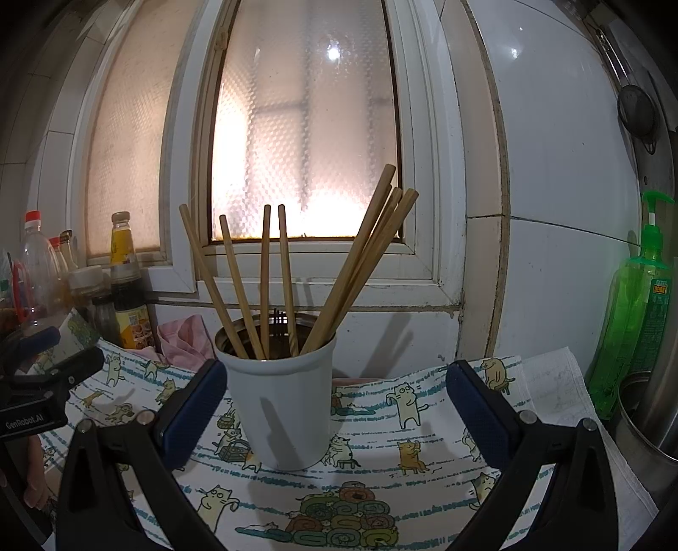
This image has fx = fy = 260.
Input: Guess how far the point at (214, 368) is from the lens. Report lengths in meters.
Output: 0.090
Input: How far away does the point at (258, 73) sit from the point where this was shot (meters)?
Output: 0.340
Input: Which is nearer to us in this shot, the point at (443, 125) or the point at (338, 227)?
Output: point at (443, 125)
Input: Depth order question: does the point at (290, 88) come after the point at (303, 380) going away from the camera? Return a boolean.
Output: true
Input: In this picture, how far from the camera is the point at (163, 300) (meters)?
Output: 0.357
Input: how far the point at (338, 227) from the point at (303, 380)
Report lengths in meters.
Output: 0.285
